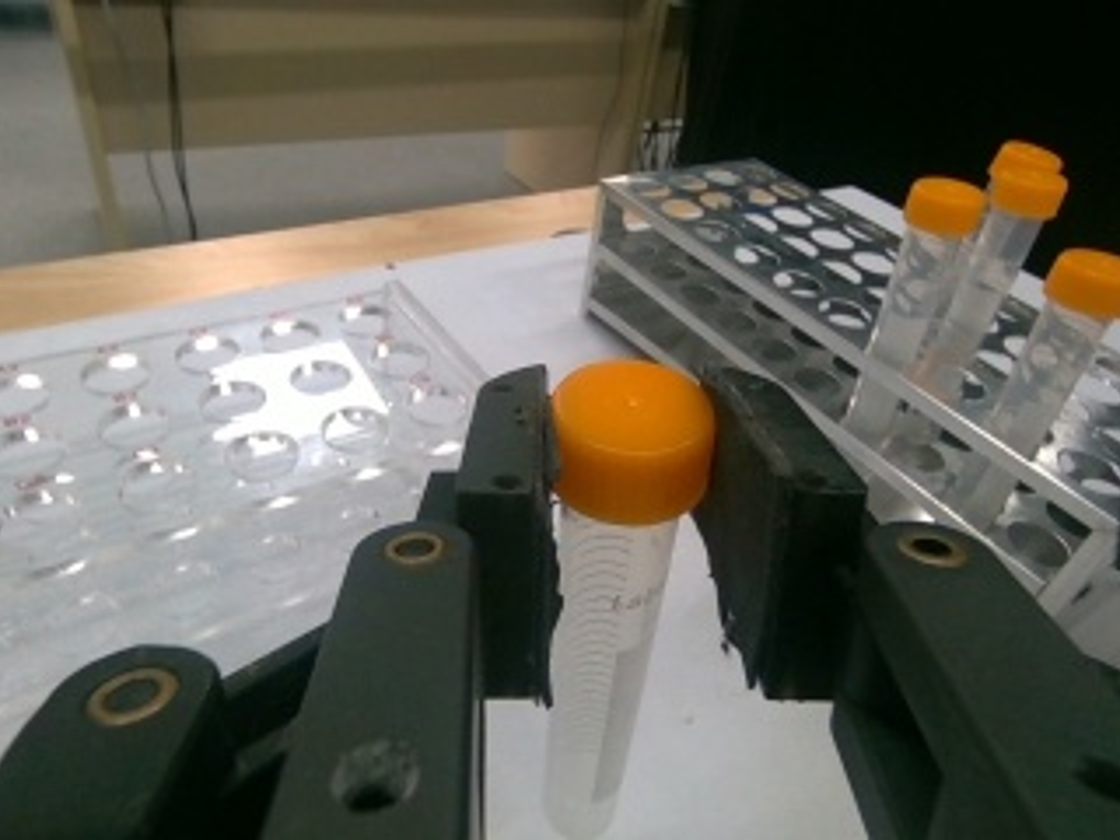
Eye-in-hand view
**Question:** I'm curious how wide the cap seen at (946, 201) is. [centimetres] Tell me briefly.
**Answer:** Around 2.1 centimetres, I'd say.

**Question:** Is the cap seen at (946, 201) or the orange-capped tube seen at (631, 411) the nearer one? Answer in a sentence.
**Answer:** That would be the orange-capped tube.

